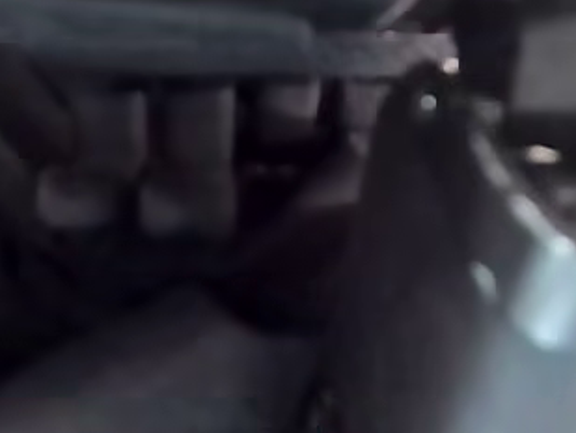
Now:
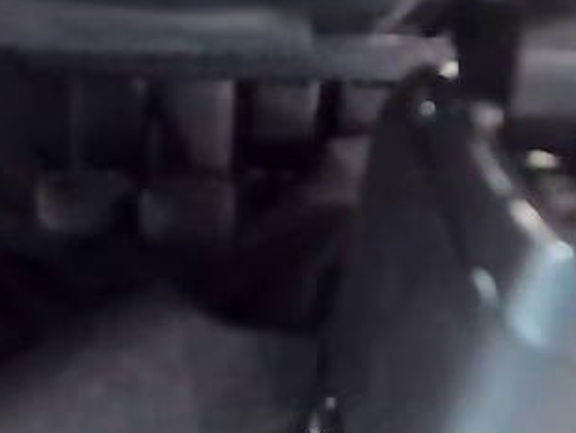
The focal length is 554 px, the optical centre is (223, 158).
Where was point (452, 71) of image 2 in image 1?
on the gripper
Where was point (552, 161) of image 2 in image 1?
on the gripper
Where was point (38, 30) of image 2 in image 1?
on the gripper
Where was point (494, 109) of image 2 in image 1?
on the gripper
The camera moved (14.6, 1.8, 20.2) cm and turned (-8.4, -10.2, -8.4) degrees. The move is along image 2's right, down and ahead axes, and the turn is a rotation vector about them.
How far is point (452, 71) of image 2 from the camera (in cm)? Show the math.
Match in image 1: it moves with the camera, so can't triangulate
Depth ≈ 6.0 cm
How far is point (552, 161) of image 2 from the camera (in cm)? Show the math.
Match in image 1: it moves with the camera, so can't triangulate
Depth ≈ 5.4 cm
